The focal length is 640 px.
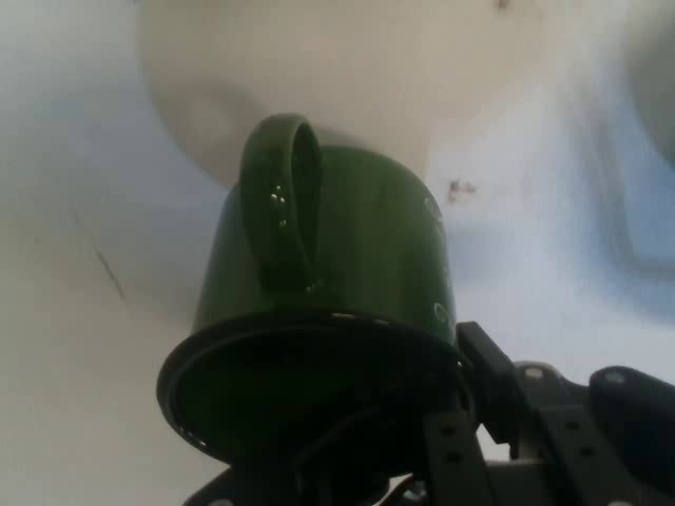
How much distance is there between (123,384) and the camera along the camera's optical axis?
315 mm

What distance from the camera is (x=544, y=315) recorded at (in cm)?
27.0

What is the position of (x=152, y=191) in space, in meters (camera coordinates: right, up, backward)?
(-0.073, 0.024, -0.252)

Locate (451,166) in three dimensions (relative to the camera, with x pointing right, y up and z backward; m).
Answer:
(0.042, 0.032, -0.235)

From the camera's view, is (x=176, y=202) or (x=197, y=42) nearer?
(x=197, y=42)

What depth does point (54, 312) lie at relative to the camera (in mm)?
292

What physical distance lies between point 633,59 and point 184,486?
304mm

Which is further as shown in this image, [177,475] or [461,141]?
[177,475]

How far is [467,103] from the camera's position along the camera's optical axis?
221 millimetres

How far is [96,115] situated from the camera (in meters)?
0.236

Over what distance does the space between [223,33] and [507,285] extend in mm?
147

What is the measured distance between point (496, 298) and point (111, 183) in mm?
163

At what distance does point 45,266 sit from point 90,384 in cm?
7.1

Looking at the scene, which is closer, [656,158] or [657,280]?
[656,158]

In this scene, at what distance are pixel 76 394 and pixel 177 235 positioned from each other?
0.386 feet

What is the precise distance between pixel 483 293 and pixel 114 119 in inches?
6.31

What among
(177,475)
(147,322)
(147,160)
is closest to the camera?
(147,160)

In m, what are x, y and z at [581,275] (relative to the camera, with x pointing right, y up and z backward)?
(0.097, -0.009, -0.257)

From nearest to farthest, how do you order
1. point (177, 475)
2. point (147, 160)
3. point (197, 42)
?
point (197, 42), point (147, 160), point (177, 475)

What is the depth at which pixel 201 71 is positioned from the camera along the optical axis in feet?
0.733

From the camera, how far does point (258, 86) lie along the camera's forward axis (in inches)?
8.85

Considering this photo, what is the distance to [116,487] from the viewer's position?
0.363 metres

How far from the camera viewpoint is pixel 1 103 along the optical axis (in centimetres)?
23.7
